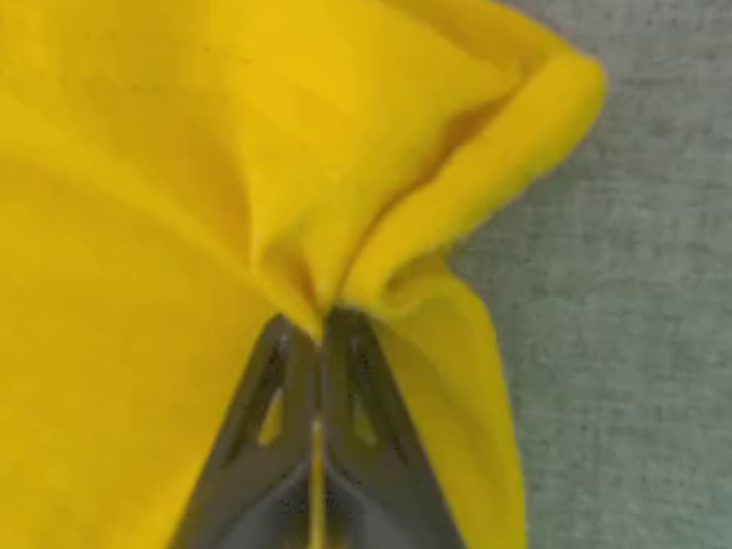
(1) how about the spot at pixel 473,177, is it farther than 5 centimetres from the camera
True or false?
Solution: true
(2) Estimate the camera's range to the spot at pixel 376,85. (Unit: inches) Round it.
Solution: about 4 inches
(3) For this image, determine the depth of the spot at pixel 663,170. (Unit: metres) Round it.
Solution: about 0.11 metres
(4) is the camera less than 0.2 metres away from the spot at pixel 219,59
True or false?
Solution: true
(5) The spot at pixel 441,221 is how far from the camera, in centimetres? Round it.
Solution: about 10 centimetres
